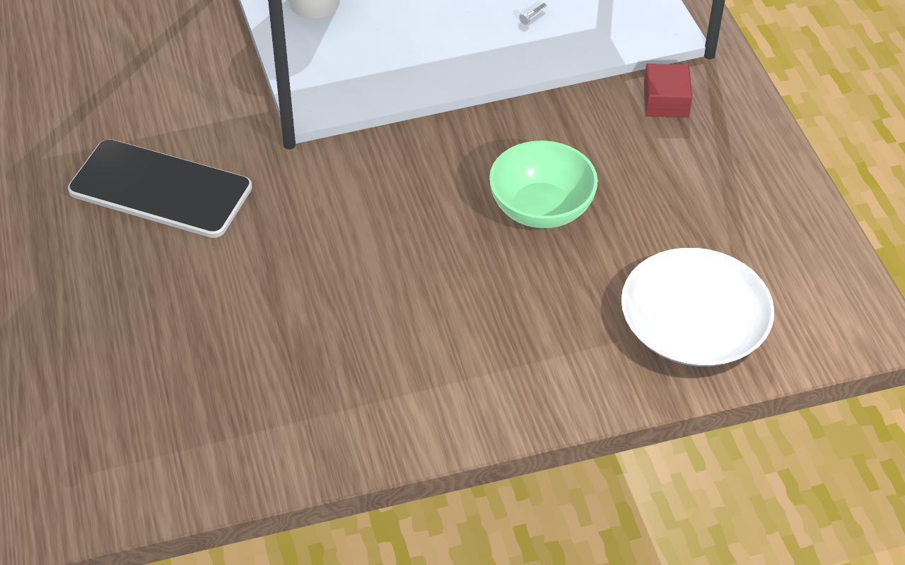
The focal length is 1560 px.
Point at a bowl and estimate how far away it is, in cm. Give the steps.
Pixel: (543, 183)
Edge pixels: (490, 184), (597, 184)
Apparent span = 597 - 490 = 107 px
Physical span: about 9.7 cm
Distance from the camera = focal length * physical span / apparent span = 1560 * 9.7 / 107 = 141.4 cm
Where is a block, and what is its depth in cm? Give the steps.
Pixel: (667, 90)
Edge pixels: (667, 117), (668, 64)
Apparent span = sqrt((668 - 667)^2 + (117 - 64)^2) = 53 px
Physical span: about 5.3 cm
Distance from the camera = focal length * physical span / apparent span = 1560 * 5.3 / 53 = 156.0 cm
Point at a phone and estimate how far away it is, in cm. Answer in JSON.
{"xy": [160, 188], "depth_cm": 144.6}
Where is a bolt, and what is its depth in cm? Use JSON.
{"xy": [527, 17], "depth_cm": 158.5}
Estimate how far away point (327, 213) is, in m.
1.438
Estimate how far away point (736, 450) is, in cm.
199.9
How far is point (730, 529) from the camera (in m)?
1.923
